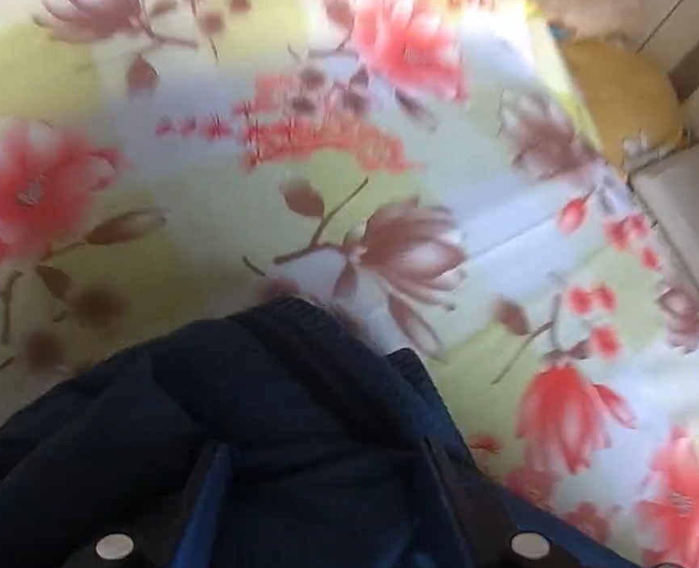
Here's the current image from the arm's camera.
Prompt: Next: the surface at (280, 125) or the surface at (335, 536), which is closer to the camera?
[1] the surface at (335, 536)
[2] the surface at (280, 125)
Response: 1

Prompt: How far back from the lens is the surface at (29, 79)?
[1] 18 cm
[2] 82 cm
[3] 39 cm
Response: 1

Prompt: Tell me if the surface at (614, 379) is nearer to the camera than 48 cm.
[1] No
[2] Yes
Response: 2

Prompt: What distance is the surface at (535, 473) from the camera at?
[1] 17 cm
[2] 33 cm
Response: 1

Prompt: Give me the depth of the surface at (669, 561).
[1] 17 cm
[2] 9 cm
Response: 1

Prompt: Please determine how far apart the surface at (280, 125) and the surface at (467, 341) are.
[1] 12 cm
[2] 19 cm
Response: 1

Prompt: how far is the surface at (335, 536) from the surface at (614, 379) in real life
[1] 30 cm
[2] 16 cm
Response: 2

